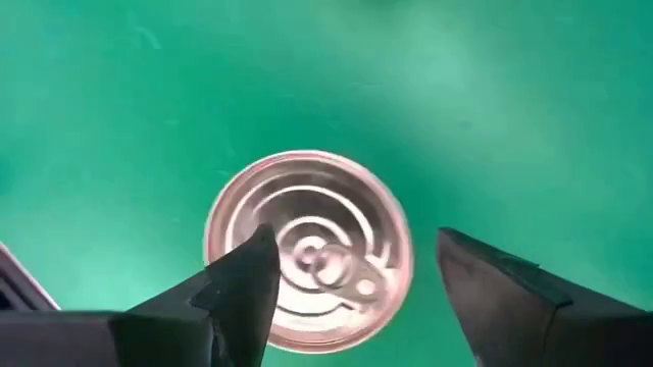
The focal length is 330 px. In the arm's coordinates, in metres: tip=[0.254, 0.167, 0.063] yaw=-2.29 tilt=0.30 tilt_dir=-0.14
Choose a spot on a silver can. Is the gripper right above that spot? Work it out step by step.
Silver can: pixel (307, 192)
Going straight down, the gripper lands at: (366, 224)
Gap right in the image ≈ -0.024 m
Gap up in the image ≈ 0.012 m
Image right, in the arm's axes = (cos(yaw), sin(yaw)) = (cos(-2.29), sin(-2.29)) = (-0.659, -0.752)
Image up, in the arm's axes = (-sin(yaw), cos(yaw)) = (0.752, -0.659)
Move = gap right × image right + gap up × image up = -0.024 × (-0.659, -0.752) + 0.012 × (0.752, -0.659) = (0.025, 0.010) m
Target = tip + move = (0.254, 0.167) + (0.025, 0.010) = (0.279, 0.177) m
Length of the move = √(0.025² + 0.010²) = 0.027 m
Lined up (within 0.02 m)? 0.027 ≥ 0.02, so no
